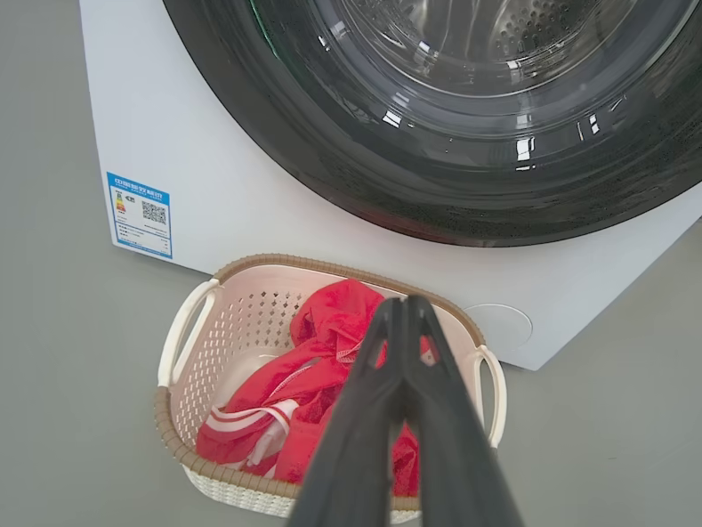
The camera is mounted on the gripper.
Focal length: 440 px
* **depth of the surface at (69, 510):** 387mm.
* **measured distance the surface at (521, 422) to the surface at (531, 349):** 91mm.
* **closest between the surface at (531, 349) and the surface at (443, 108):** The surface at (443, 108).
